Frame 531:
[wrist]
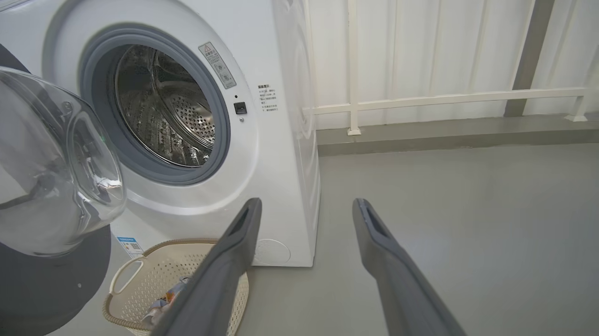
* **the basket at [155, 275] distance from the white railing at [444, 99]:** 1293 mm
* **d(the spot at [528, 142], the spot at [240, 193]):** 1321 mm
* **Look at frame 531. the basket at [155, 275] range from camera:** 581 mm
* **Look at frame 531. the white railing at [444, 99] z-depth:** 1059 mm
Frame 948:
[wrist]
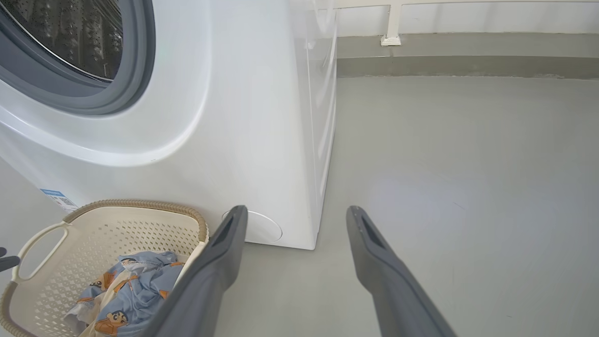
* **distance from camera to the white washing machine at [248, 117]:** 252 mm
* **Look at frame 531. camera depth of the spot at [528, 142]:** 1035 mm
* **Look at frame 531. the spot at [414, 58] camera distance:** 1039 mm
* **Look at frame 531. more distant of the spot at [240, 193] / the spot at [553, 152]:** the spot at [553, 152]
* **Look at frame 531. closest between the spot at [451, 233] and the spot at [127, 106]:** the spot at [127, 106]
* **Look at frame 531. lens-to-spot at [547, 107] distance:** 1062 mm
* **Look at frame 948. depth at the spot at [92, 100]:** 297 mm
